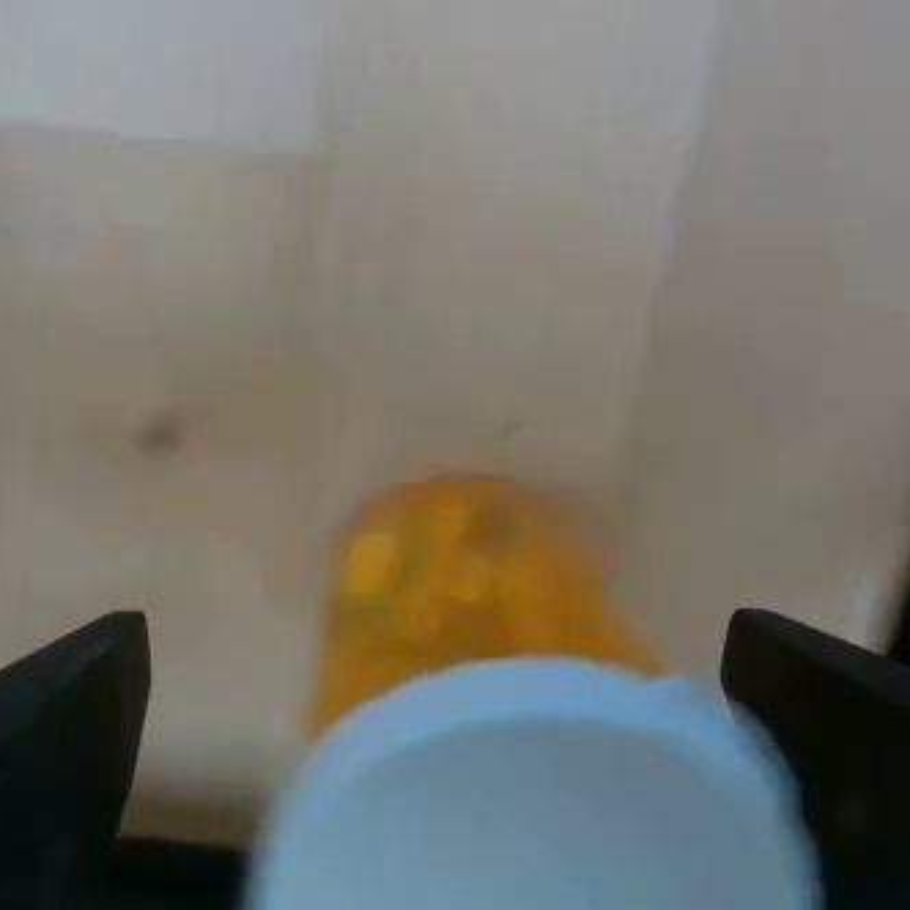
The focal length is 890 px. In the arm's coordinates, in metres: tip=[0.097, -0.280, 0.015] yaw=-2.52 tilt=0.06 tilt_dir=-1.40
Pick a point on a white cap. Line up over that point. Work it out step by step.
White cap: at (530, 820)
Going straight down, the gripper lands at: (429, 656)
Error right in the picture ≈ 0.003 m
Error up in the picture ≈ 0.006 m (measured parallel to the ground, though from here the point appears below the landing spot)
Picture right, in the arm's axes = (cos(yaw), sin(yaw)) = (cos(-2.52), sin(-2.52)) = (-0.813, -0.582)
Picture up, in the arm's axes = (-sin(yaw), cos(yaw)) = (0.582, -0.813)
Move = error right × picture right + error up × picture up = 0.003 × (-0.813, -0.582) + 0.006 × (0.582, -0.813) = (0.001, -0.007) m
Target = tip + move = (0.097, -0.280) + (0.001, -0.007) = (0.098, -0.287) m
Distance to move = √(0.001² + (-0.007)²) = 0.007 m
Lined up before the move (within 0.02 m)? 0.007 < 0.02, so yes
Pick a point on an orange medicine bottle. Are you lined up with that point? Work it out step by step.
Orange medicine bottle: at (464, 574)
Going straight down, the gripper lands at: (429, 656)
Error right in the picture ≈ 0.005 m
Error up in the picture ≈ 0.006 m
Picture right, in the arm's axes = (cos(yaw), sin(yaw)) = (cos(-2.52), sin(-2.52)) = (-0.813, -0.582)
Picture up, in the arm's axes = (-sin(yaw), cos(yaw)) = (0.582, -0.813)
Move = error right × picture right + error up × picture up = 0.005 × (-0.813, -0.582) + 0.006 × (0.582, -0.813) = (-0.001, -0.008) m
Target = tip + move = (0.097, -0.280) + (-0.001, -0.008) = (0.096, -0.288) m
Distance to move = √((-0.001)² + (-0.008)²) = 0.008 m
Lined up (within 0.02 m)? 0.008 < 0.02, so yes
